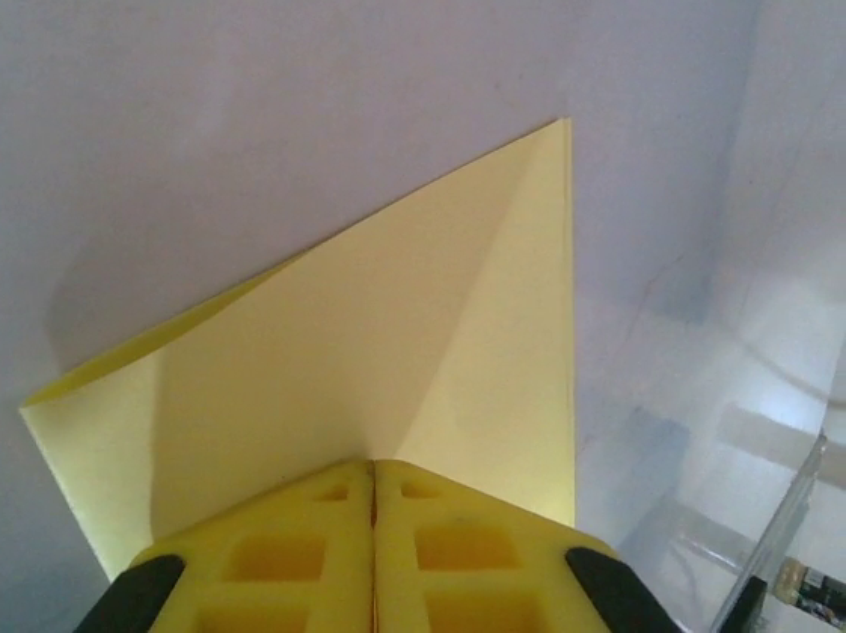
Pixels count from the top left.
Question: For a straight-on approach to the yellow paper seen at (412,339), what lateral and vertical repositioning does the gripper need first?
Answer: Right by 6 millimetres and up by 22 millimetres.

